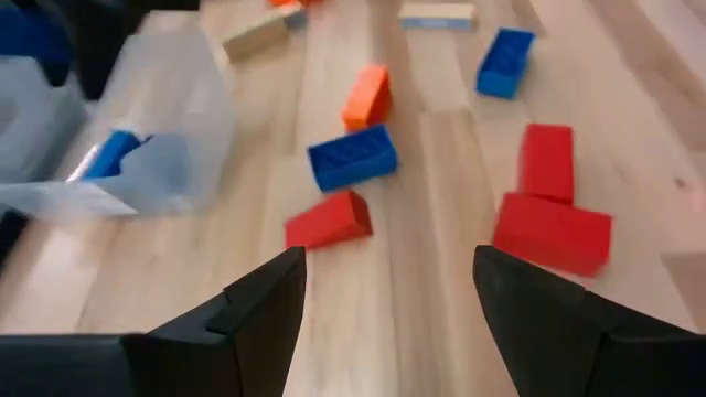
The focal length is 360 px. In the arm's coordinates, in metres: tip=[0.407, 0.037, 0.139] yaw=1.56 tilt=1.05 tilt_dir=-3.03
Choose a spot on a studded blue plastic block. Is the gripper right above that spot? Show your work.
Studded blue plastic block: pixel (121, 143)
Spot straight below the gripper: (419, 371)
Offset right in the image ~ -0.223 m
Offset up in the image ~ 0.170 m
Image right, in the arm's axes = (cos(yaw), sin(yaw)) = (cos(1.56), sin(1.56)) = (0.011, 1.000)
Image up, in the arm's axes = (-sin(yaw), cos(yaw)) = (-1.000, 0.011)
Move = offset right * image right + offset up * image up = -0.223 * (0.011, 1.000) + 0.170 * (-1.000, 0.011) = (-0.172, -0.221) m
New position = tip + move = (0.407, 0.037) + (-0.172, -0.221) = (0.235, -0.184) m
Distance to move = sqrt((-0.172)**2 + (-0.221)**2) = 0.280 m
Lined up (within 0.02 m)? 0.280 >= 0.02, so no
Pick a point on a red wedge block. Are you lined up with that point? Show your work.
Red wedge block: pixel (334, 222)
Spot straight below the gripper: (419, 371)
Offset right in the image ~ -0.046 m
Offset up in the image ~ 0.092 m
Image right, in the arm's axes = (cos(yaw), sin(yaw)) = (cos(1.56), sin(1.56)) = (0.011, 1.000)
Image up, in the arm's axes = (-sin(yaw), cos(yaw)) = (-1.000, 0.011)
Move = offset right * image right + offset up * image up = -0.046 * (0.011, 1.000) + 0.092 * (-1.000, 0.011) = (-0.093, -0.045) m
New position = tip + move = (0.407, 0.037) + (-0.093, -0.045) = (0.314, -0.008) m
Distance to move = sqrt((-0.093)**2 + (-0.045)**2) = 0.103 m
Lined up (within 0.02 m)? 0.103 >= 0.02, so no
